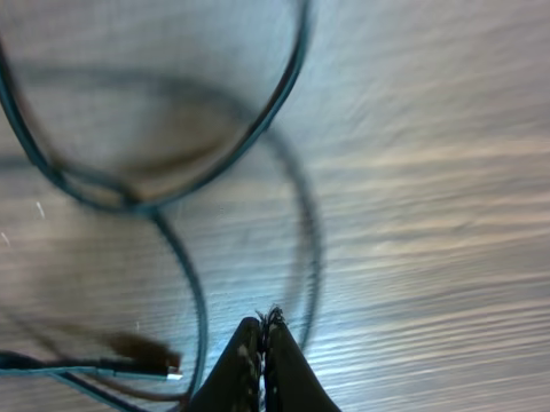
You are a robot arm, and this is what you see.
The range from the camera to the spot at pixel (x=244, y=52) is 13.8 centimetres.
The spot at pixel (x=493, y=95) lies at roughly 15.4 centimetres from the camera.
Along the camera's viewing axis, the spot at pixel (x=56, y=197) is 14.3 centimetres out.
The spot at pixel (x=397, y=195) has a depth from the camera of 16.1 centimetres.
